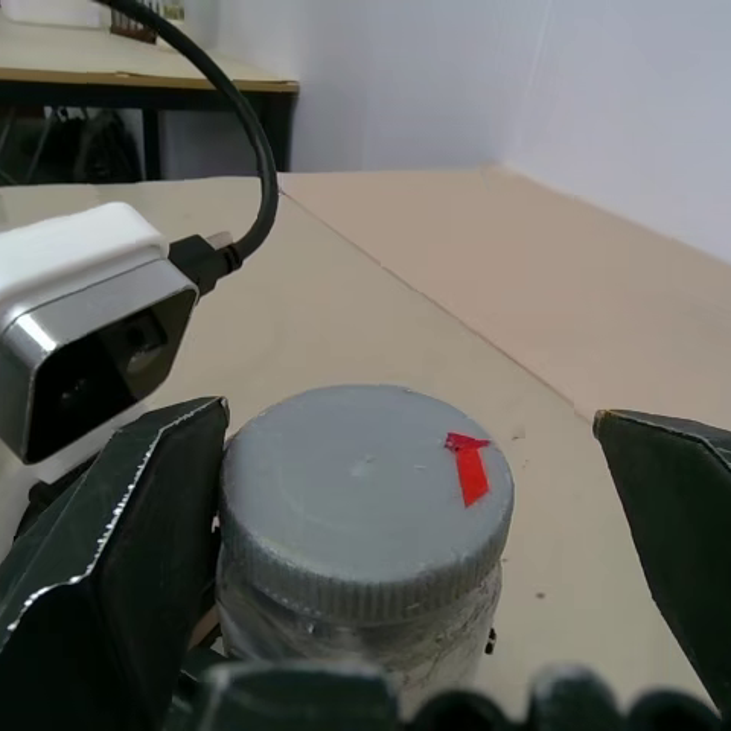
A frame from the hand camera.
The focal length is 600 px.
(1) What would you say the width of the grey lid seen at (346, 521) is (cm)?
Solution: 4.2
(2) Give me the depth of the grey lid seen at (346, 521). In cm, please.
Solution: 7.7
